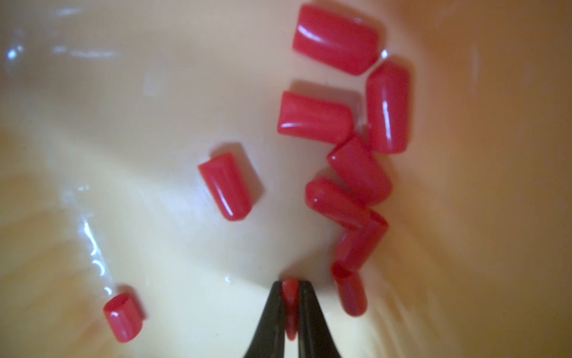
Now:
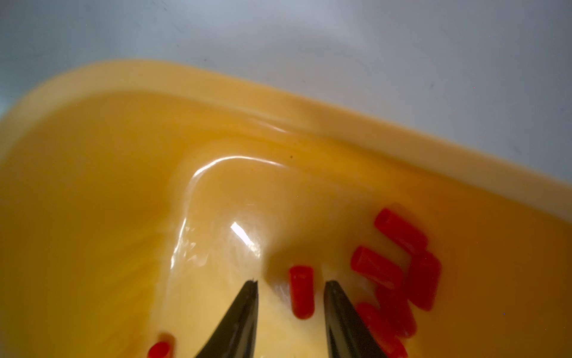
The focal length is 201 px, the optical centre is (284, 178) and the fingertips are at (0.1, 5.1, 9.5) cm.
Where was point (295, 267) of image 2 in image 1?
[211, 156]
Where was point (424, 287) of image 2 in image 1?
[392, 120]
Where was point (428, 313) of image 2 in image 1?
[402, 154]
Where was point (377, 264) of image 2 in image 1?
[313, 113]
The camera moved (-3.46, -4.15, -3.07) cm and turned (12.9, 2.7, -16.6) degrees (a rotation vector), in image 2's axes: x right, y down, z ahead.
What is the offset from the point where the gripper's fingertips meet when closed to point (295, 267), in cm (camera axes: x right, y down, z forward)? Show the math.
In image 1: (211, 156)
Lens distortion: small
Corrected for the turn = (211, 156) rotated by (-12.9, -2.7, 16.6) degrees = (204, 179)
Shift in x = 204 - 295 = -91 px
Pixels from centre = 204 - 284 = -80 px
Depth = (focal length * move right - pixels from centre * move ahead) / shift = (201 * (-3.46) - (-80) * (-3.07)) / (-91) = (-695.46 - 245.6) / (-91) = -941.06 / (-91) = 10.3 cm
Right of the camera ~ 0.6 cm
Down from the camera ~ 4.3 cm
Offset = (right, down, depth) - fingertips = (0.6, 4.3, 10.3) - (0.1, 5.1, 9.5) = (0.5, -0.8, 0.8) cm
If I closed now, would that point be between the fingertips? maybe
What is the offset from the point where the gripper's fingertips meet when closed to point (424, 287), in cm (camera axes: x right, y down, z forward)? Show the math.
In image 1: (392, 120)
Lens distortion: small, but non-square pixels can throw off triangulation
Estimated depth ~ 9.5 cm
Right of the camera ~ 6.6 cm
Down from the camera ~ 4.8 cm
Offset = (right, down, depth) - fingertips = (6.6, 4.8, 9.5) - (0.1, 5.1, 9.5) = (6.5, -0.3, 0.0) cm
If I closed now, would that point be between the fingertips? no
